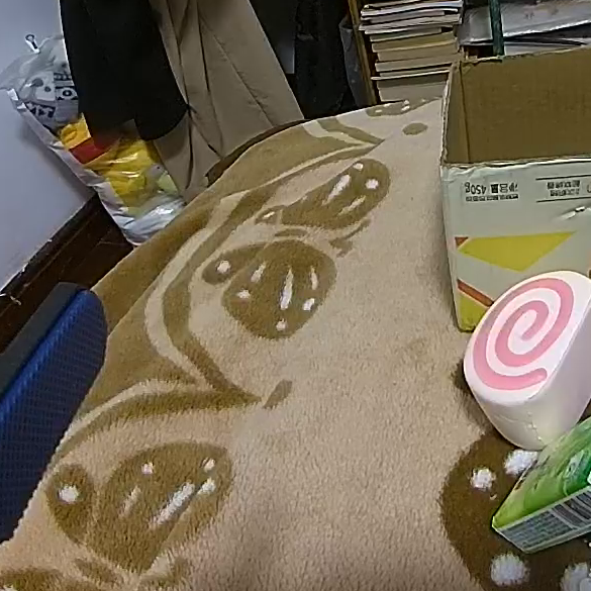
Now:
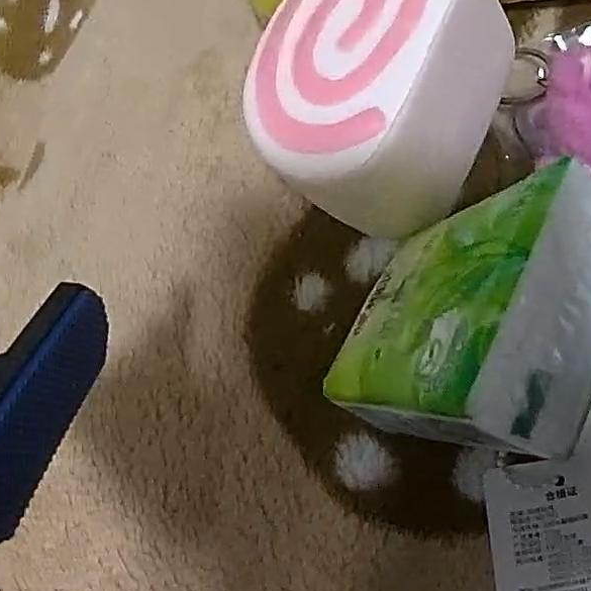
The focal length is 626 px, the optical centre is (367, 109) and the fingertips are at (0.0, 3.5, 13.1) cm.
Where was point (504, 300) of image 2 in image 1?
out of view
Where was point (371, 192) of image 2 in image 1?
[534, 413]
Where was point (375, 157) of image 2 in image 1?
[539, 393]
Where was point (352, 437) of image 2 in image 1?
[502, 556]
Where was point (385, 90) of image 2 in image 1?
[546, 361]
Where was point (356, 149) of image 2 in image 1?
[529, 388]
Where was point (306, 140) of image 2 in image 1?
[501, 383]
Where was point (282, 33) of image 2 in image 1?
[489, 327]
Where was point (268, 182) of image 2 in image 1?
[459, 418]
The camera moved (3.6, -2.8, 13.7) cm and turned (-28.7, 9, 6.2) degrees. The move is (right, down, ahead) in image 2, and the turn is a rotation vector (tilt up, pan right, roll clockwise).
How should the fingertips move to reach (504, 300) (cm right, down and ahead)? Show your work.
Same point in image 1: out of view, so can't triangulate
Depth by eye: about 9.6 cm
Right of the camera: about 2.2 cm
Down from the camera: about 3.1 cm
Offset = (right, down, depth) - fingertips = (2.2, 3.1, 9.6) - (0.0, 3.5, 13.1) = (2.2, -0.4, -3.5) cm
Would the fingertips close on that exact spot? maybe
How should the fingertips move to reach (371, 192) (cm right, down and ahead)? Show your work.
Same point in image 1: (534, 413)
Lens distortion: too large to triangulate
Depth by eye: about 14.7 cm
Right of the camera = (x - centre x) * depth / focal length = (371 - 367) * 14.7 / 626 = 0.1 cm
Down from the camera = (y - centre y) * depth / focal length = (192 - 109) * 14.7 / 626 = 1.9 cm
Offset = (right, down, depth) - fingertips = (0.1, 1.9, 14.7) - (0.0, 3.5, 13.1) = (0.1, -1.6, 1.6) cm
Would the fingertips close on that exact spot? no
